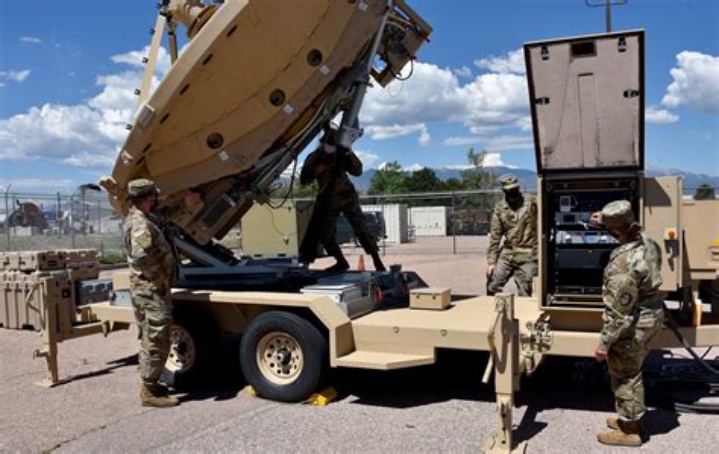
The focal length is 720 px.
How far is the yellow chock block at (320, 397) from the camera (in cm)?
608.6
